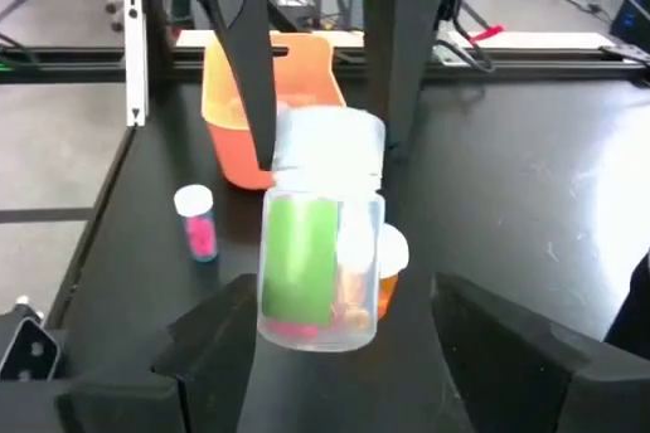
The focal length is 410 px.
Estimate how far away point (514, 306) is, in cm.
8.1
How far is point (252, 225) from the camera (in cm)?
36.6
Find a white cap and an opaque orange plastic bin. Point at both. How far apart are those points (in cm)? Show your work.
White cap: at (193, 196), depth ≈ 29.9 cm
Opaque orange plastic bin: at (307, 87), depth ≈ 50.9 cm
Offset in the image plane ≈ 17.2 cm
Depth offset = 50.9 - 29.9 = 21.0 cm
Total distance = √(offset in the image plane² + depth offset²) = √(17.2² + 21.0²) = 27.1 cm
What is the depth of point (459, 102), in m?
0.545
